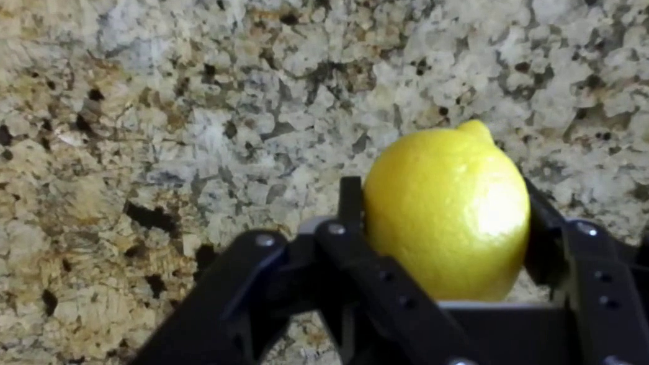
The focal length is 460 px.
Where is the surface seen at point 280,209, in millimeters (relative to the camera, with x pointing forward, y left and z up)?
(244, 23, -14)

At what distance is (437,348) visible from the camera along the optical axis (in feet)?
0.24

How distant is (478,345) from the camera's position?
8.4 cm

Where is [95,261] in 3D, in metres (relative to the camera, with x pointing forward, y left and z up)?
(0.270, 0.130, -0.045)

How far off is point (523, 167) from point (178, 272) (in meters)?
0.20

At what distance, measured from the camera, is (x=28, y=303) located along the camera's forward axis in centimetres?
28.6

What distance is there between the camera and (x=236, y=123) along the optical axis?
23.1 cm

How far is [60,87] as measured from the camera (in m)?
0.24

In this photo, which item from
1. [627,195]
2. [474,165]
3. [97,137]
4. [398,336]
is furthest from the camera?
[97,137]

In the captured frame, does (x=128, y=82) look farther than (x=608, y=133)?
Yes

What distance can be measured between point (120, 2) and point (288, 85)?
87 mm

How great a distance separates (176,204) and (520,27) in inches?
7.64

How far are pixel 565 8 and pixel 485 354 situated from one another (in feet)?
0.57

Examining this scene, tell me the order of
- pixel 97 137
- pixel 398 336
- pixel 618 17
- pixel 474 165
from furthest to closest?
pixel 97 137 > pixel 618 17 > pixel 474 165 > pixel 398 336

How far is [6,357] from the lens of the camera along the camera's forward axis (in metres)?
0.30

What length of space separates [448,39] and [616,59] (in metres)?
0.08

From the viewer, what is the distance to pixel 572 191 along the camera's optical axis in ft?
0.72

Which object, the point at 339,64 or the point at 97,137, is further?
the point at 97,137

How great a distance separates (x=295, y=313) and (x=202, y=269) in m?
0.15

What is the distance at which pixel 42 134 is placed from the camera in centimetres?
24.7

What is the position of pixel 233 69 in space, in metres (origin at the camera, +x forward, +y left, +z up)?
(0.222, 0.044, 0.055)

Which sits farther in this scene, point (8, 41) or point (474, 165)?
point (8, 41)

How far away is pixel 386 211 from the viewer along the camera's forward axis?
13.8cm
